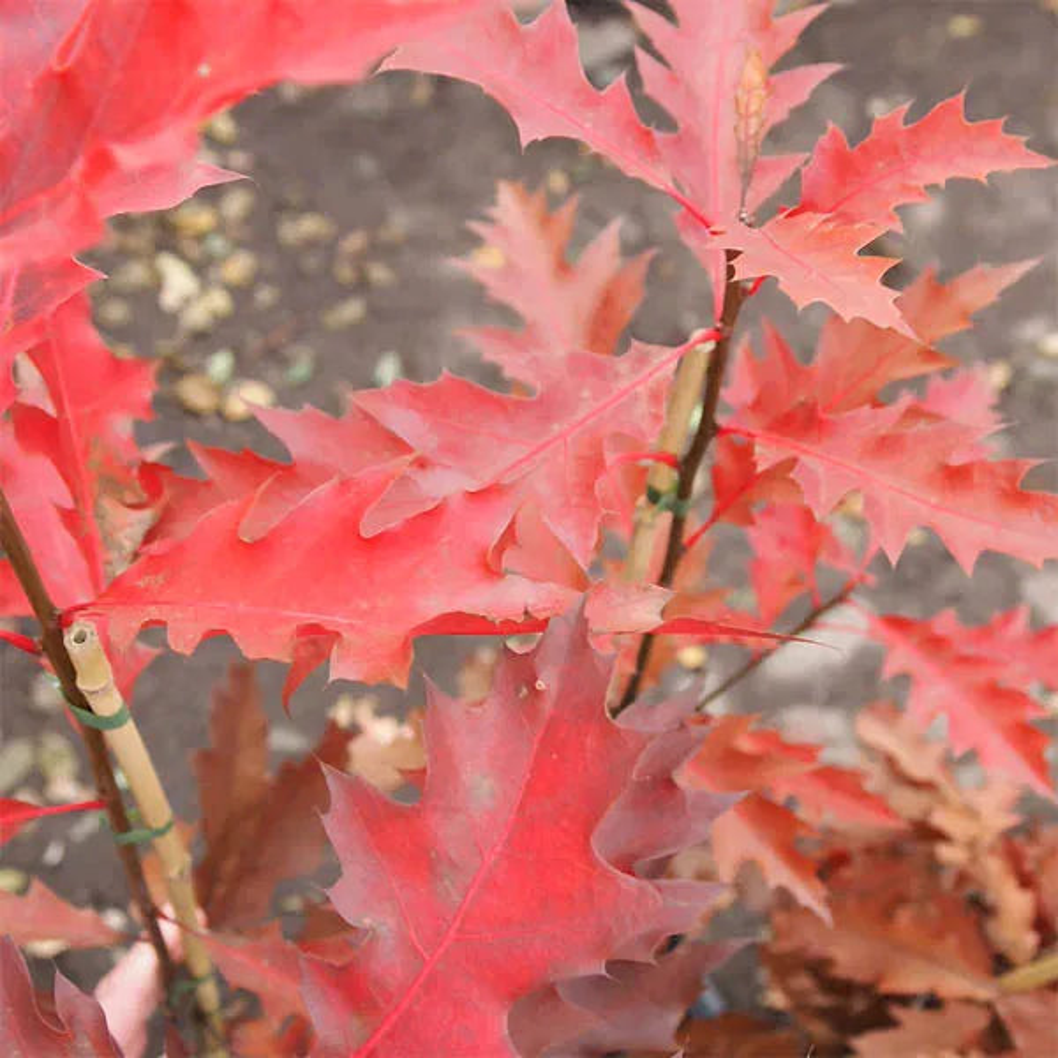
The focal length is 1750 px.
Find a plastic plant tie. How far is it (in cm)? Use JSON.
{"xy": [101, 720], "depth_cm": 54.9}
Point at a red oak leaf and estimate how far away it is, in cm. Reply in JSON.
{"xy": [325, 577], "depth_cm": 50.4}
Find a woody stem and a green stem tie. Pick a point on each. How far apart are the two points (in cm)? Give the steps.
Woody stem: at (688, 469), depth: about 59.9 cm
Green stem tie: at (143, 833), depth: about 60.3 cm
Gap in the image plane: about 22.6 cm
Depth gap = 60.3 - 59.9 = 0.4 cm
Distance = sqrt(gap in the image plane^2 + depth gap^2) = sqrt(22.6^2 + 0.4^2) = 22.6 cm
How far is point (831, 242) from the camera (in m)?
0.520
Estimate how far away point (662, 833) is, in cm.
55.1
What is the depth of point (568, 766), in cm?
49.0
